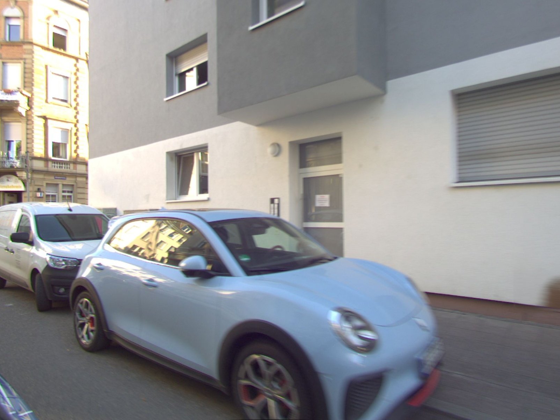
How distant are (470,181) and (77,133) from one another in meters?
26.7

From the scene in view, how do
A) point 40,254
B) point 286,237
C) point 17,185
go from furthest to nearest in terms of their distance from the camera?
point 17,185 → point 40,254 → point 286,237

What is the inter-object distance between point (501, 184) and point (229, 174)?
17.0 feet

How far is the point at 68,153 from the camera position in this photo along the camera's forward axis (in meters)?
24.4

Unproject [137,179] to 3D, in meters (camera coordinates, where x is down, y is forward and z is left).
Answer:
(-0.90, 10.32, 4.26)

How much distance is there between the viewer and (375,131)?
223 inches

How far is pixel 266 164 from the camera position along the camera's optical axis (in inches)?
281

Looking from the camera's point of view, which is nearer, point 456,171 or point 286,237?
point 286,237

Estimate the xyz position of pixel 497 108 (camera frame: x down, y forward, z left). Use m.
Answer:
(-1.36, 4.86, -2.99)

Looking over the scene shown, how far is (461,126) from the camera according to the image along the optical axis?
5113 millimetres

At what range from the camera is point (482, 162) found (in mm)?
4947

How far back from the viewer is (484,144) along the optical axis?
195 inches

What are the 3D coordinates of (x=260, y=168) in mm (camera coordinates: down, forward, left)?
(-828, 7213, 399)

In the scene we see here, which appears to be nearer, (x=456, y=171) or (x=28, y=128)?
(x=456, y=171)

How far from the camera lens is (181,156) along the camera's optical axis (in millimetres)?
9696

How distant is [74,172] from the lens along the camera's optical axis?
24.5m

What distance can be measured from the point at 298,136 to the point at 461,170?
2.82 m

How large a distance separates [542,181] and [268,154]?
14.7 ft

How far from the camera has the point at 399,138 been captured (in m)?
5.41

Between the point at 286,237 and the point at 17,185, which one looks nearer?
the point at 286,237

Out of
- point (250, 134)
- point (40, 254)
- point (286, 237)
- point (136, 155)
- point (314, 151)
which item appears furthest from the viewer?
point (136, 155)

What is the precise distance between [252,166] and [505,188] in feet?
14.9

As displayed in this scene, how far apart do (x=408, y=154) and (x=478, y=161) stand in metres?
0.94
